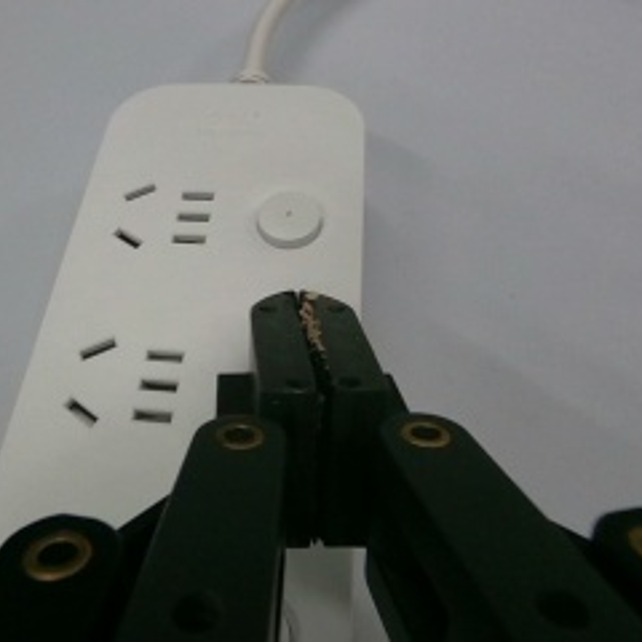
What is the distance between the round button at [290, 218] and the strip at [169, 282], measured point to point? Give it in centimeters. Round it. Approx. 3 centimeters
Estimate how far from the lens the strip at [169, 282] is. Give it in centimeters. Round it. Approx. 13 centimeters
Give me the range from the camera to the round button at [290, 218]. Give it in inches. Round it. Approx. 5 inches
